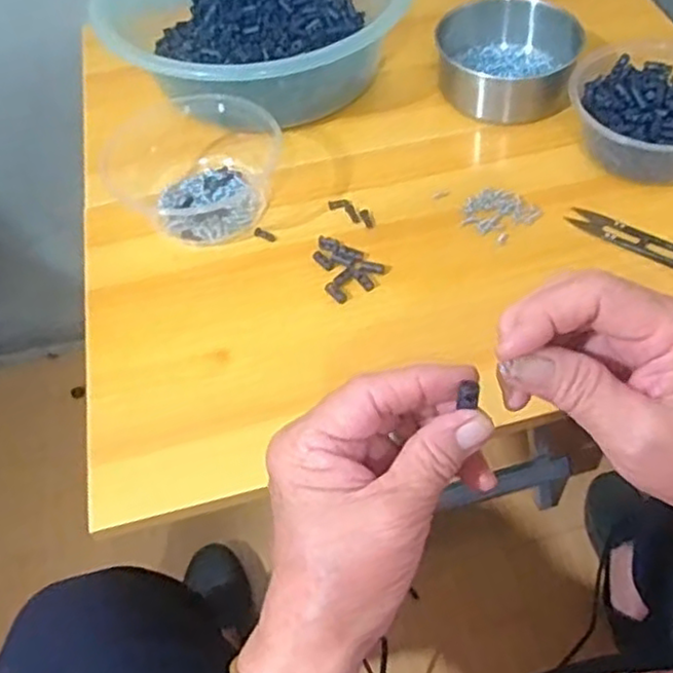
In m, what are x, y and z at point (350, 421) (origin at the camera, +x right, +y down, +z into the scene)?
(0.007, 0.032, 0.255)

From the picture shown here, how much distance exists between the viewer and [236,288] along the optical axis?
0.534 metres

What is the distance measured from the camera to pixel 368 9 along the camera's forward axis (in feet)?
2.271

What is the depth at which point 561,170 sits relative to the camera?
60.4 centimetres

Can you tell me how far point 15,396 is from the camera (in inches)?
42.74

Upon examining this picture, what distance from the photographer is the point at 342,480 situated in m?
0.248

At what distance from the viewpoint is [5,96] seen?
0.830 metres

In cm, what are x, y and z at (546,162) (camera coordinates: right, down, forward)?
(19.1, -15.3, 61.1)

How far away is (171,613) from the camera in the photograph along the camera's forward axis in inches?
19.44

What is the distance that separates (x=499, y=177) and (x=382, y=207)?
12.6 centimetres

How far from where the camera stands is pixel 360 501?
0.796 feet

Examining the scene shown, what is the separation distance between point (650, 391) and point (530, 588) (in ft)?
2.180

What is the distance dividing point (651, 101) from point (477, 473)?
0.429m

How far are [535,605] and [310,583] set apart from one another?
0.672m

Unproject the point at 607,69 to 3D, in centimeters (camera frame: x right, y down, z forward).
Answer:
(23.1, -22.2, 57.1)

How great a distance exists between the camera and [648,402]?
23.0cm

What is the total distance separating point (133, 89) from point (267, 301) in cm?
28.3

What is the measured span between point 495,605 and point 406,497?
2.147 feet
